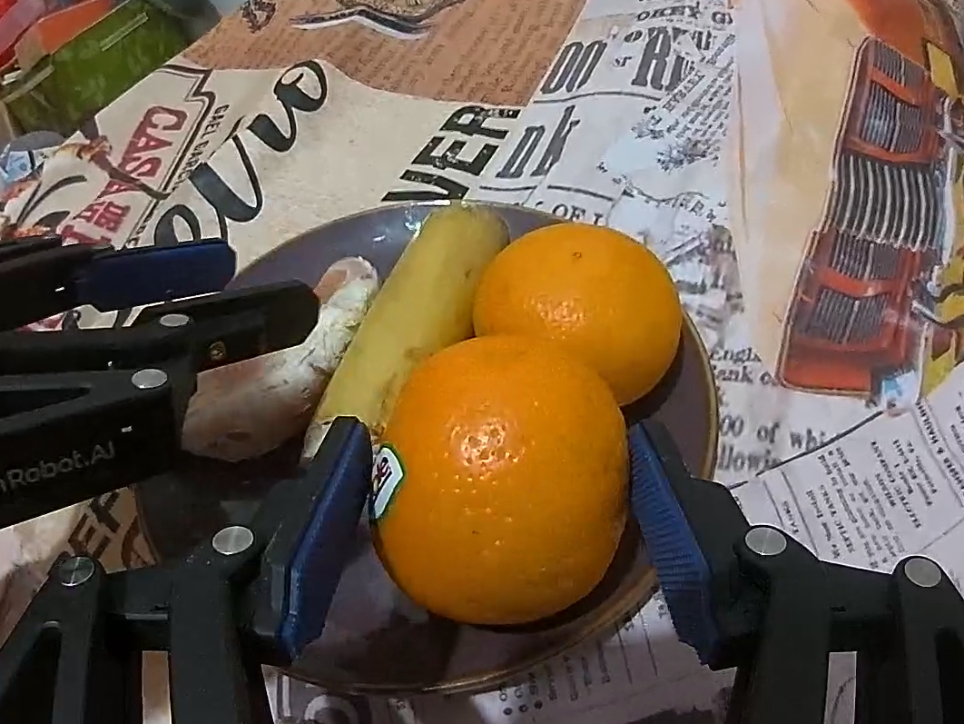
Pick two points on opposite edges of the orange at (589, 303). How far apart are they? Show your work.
Actual span: about 6.2 cm
Opposite edges: (493, 257), (678, 346)
Span in pixels = sqrt((678 - 493)^2 + (346 - 257)^2) = 205 px
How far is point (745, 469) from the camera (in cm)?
14.8
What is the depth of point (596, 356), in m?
0.145
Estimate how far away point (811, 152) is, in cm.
22.3
